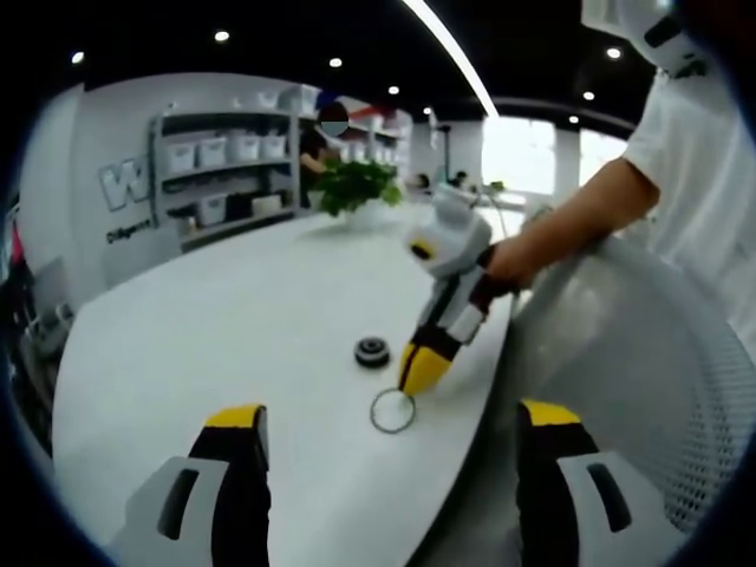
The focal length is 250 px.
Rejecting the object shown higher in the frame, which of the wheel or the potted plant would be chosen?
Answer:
the wheel
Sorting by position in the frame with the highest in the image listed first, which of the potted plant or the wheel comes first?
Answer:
the potted plant
